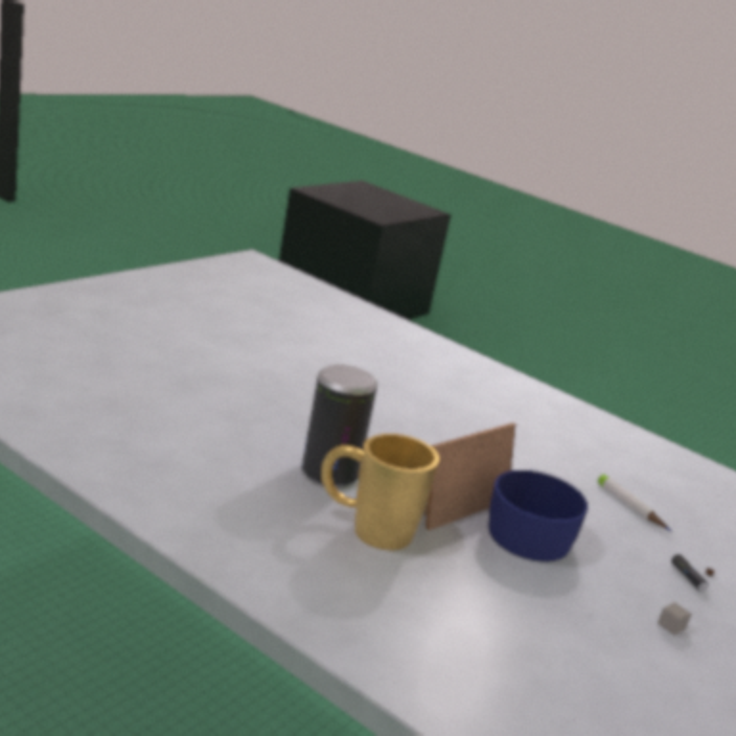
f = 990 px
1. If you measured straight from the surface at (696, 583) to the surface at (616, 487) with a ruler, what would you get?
181 mm
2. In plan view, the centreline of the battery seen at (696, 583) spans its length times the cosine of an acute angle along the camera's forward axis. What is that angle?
24°
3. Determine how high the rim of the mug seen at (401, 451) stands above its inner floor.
94 mm
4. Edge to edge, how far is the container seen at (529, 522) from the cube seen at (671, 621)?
116 mm
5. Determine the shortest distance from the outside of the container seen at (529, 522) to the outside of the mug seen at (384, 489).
77 mm
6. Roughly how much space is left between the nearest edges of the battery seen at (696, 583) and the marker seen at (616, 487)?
53 mm
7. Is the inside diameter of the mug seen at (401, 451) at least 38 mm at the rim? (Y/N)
Y
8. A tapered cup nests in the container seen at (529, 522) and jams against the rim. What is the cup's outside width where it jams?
95 mm
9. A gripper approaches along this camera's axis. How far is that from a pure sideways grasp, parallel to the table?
24°
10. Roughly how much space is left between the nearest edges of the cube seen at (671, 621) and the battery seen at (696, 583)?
67 mm
